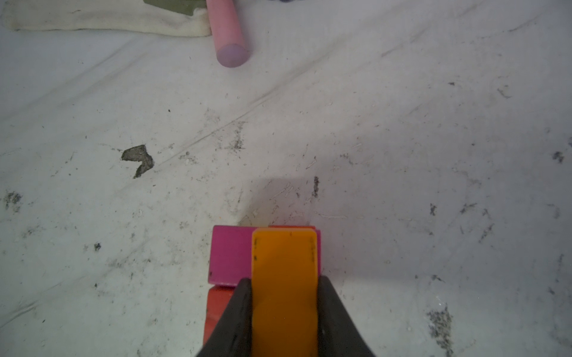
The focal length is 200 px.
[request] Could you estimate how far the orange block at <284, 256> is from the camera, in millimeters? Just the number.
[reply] 89
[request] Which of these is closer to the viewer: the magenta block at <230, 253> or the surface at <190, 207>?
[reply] magenta block at <230, 253>
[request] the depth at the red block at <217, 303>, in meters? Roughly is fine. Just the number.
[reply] 0.11
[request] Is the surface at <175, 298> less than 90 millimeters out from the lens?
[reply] no
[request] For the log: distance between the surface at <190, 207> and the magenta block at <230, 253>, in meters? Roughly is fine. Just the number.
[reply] 0.07
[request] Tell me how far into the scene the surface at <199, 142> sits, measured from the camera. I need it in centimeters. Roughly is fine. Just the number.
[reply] 17
